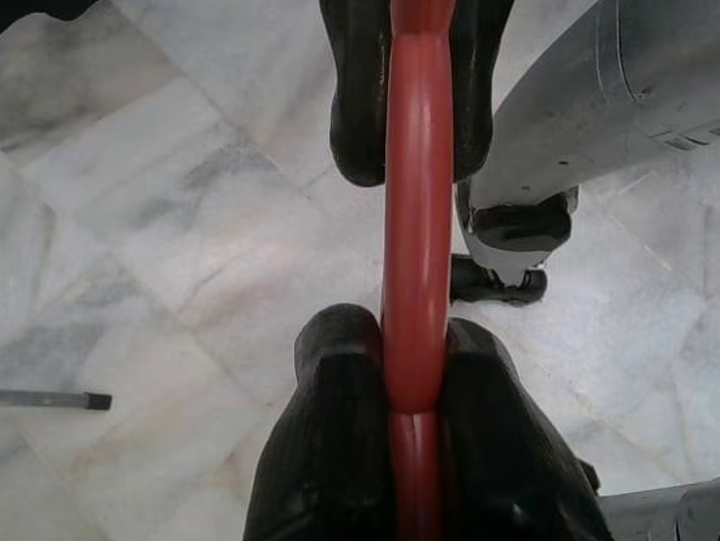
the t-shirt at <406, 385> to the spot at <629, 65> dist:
not in this picture
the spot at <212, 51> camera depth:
93.3 centimeters
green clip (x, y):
green clip not found
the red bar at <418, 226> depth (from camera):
7.2 centimeters
